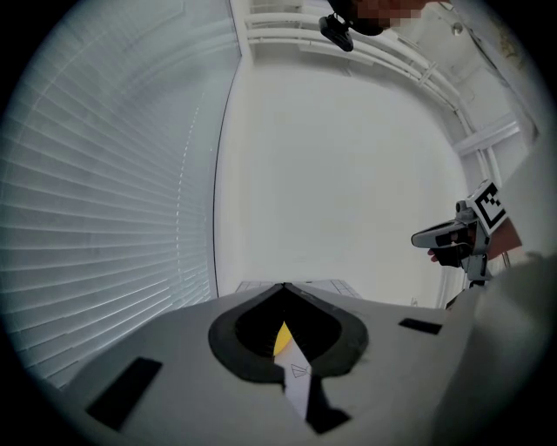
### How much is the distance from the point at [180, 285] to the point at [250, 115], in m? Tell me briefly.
Just about 1.072m.

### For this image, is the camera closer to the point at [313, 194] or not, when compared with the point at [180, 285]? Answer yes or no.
No.

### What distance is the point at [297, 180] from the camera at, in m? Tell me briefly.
Maybe 0.757m.

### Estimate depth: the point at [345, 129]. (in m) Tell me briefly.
Looks like 0.775m.

